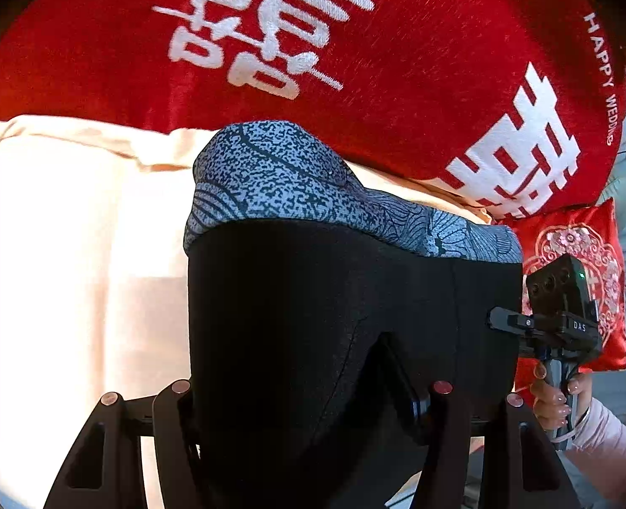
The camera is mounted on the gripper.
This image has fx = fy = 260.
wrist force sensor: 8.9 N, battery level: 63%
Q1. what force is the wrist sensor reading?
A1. 8.9 N

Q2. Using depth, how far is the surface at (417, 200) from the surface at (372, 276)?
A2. 298 millimeters

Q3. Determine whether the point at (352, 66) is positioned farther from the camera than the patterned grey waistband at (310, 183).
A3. yes

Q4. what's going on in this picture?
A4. a dark piece of clothing with a patterned blue-grey band lies on a cream surface by red wedding cushions, with black gripper jaws in front and a hand holding another device on the right.

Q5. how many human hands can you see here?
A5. there's one hand, over on the right side.

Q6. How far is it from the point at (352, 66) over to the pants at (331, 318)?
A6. roughly 206 millimeters

